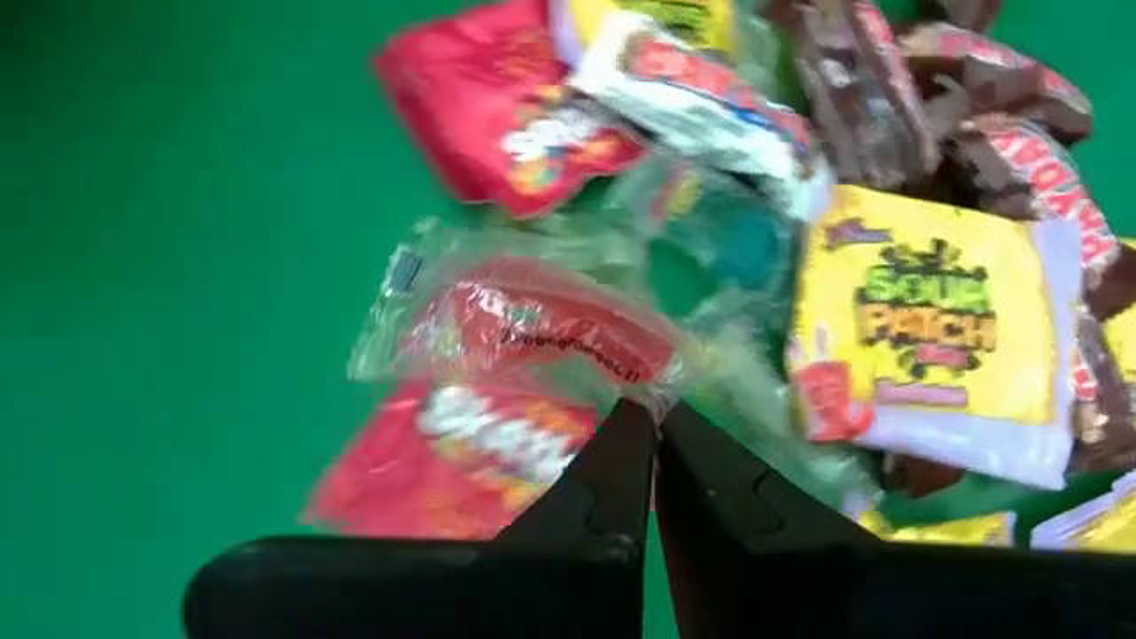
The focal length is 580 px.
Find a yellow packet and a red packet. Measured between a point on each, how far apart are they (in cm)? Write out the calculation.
Yellow packet: pixel (929, 354), depth ≈ 16.9 cm
Red packet: pixel (515, 139), depth ≈ 18.8 cm
Offset across the image ≈ 14.2 cm
Depth offset = 18.8 - 16.9 = 1.9 cm
Total distance = sqrt(offset across the image^2 + depth offset^2) = sqrt(14.2^2 + 1.9^2) = 14.3 cm
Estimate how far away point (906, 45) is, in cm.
20.9
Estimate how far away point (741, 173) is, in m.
0.196
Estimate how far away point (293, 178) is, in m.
0.190
